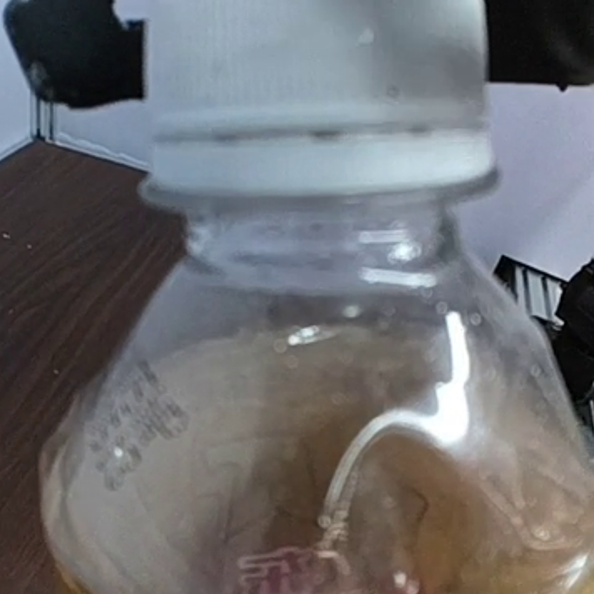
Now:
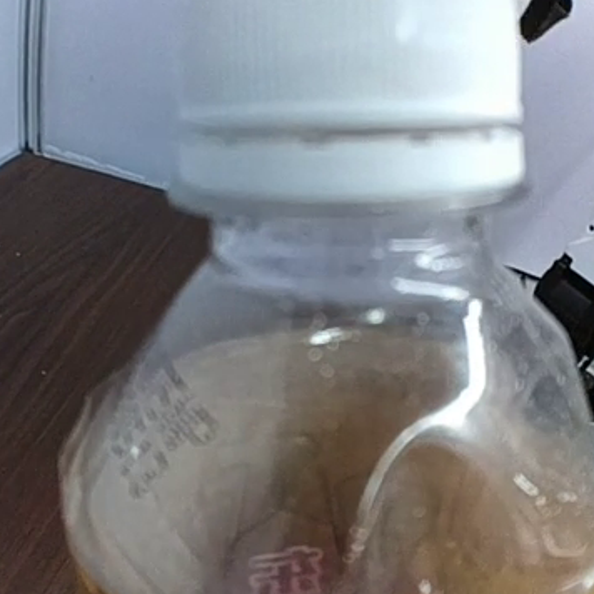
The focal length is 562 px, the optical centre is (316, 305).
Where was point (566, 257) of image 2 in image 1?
out of view
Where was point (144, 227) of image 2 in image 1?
[159, 220]
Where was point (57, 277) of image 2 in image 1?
[70, 271]
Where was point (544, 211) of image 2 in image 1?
[567, 211]
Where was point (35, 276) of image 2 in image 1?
[47, 269]
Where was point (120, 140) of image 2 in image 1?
[135, 130]
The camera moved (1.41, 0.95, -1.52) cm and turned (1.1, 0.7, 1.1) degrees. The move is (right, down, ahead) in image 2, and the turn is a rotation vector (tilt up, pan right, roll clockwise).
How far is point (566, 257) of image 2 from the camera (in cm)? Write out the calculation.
In image 1: out of view, so can't triangulate
Depth by eye ≈ 48.8 cm
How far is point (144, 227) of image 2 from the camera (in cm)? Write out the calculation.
In image 1: (159, 220)
Lens distortion: too large to triangulate
Depth by eye ≈ 65.2 cm
